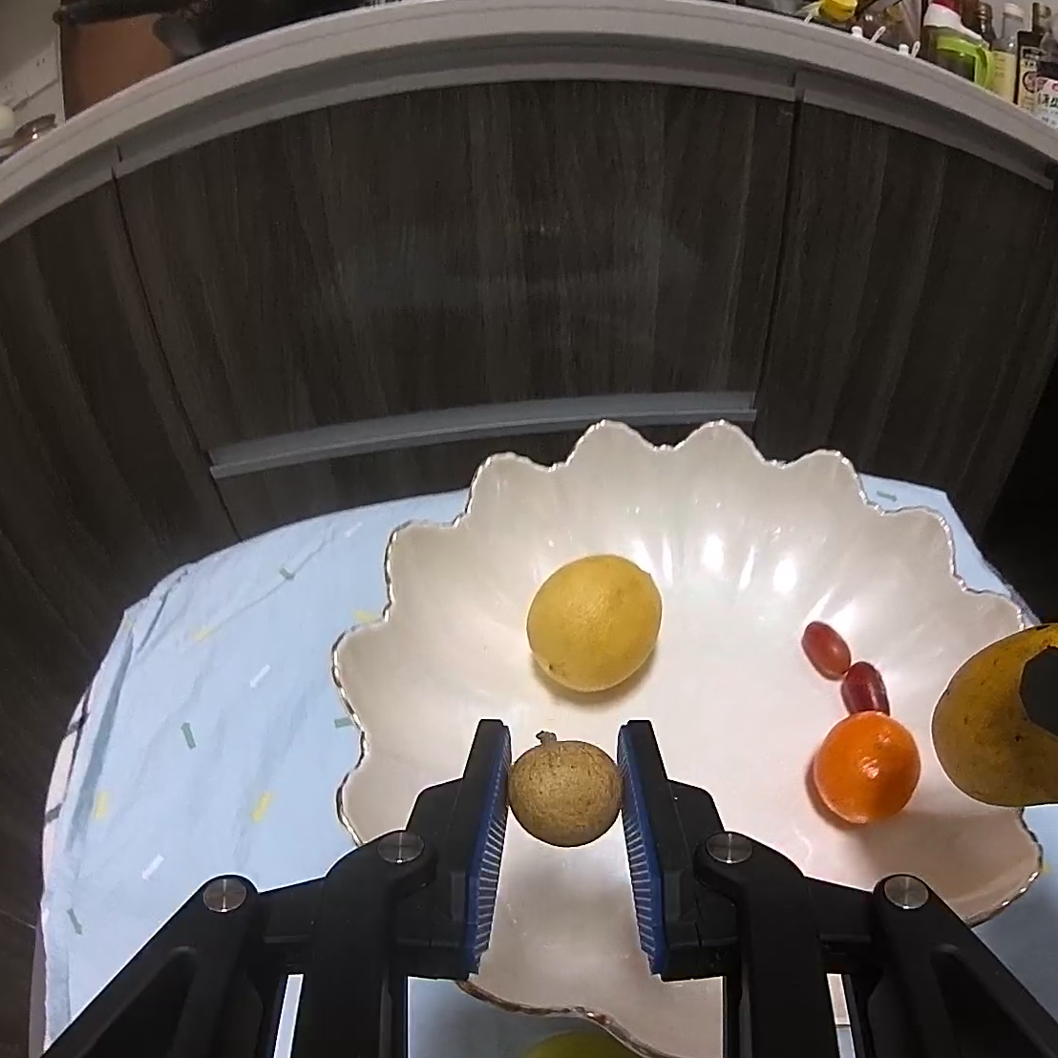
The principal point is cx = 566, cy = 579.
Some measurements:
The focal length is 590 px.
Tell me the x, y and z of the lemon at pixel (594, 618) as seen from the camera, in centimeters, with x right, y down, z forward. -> (1.2, 1.1, 22.9)
